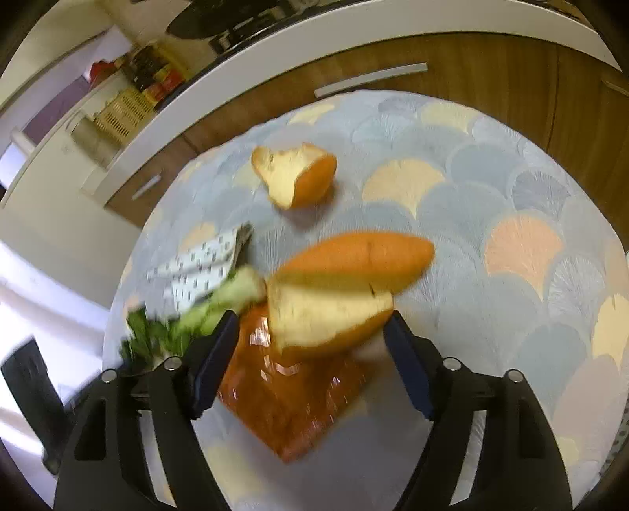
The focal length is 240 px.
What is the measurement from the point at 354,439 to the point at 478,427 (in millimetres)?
64

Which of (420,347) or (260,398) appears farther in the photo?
(260,398)

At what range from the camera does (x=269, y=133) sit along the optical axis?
10.07 inches

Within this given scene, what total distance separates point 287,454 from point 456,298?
12.5cm

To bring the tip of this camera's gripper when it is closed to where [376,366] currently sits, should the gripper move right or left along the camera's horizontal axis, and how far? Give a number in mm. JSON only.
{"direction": "right", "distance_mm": 31}

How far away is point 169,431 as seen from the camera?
0.144 ft

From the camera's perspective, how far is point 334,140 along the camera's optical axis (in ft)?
0.663

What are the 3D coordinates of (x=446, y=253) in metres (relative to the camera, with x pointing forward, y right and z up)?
(0.121, 0.074, 0.002)

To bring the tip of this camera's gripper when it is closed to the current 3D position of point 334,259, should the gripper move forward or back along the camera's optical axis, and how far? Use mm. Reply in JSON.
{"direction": "back", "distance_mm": 21}

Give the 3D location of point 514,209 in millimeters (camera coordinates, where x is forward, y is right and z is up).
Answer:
(109, 123, 29)

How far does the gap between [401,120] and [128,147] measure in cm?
44.3

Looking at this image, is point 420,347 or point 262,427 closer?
point 420,347

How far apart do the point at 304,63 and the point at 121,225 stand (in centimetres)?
63.6

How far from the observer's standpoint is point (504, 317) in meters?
0.092

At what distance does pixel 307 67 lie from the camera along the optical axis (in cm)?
22.6

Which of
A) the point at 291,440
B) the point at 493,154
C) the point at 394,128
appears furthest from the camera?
the point at 394,128

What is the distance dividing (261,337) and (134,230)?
0.677m

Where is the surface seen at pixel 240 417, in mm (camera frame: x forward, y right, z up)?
(112, -42, -92)

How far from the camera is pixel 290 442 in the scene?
0.104 m

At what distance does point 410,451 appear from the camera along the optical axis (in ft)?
0.272

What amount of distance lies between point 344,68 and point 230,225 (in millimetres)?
225

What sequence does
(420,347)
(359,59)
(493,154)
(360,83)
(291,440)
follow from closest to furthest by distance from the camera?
(420,347)
(291,440)
(493,154)
(359,59)
(360,83)

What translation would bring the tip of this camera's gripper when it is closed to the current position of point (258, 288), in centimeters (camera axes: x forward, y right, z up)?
(1.0, -3.3, 1.8)

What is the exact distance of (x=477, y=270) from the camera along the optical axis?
0.357 ft

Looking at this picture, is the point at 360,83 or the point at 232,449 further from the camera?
the point at 360,83

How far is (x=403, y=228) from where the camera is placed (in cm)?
13.9

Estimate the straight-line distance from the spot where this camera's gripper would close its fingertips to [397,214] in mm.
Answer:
82
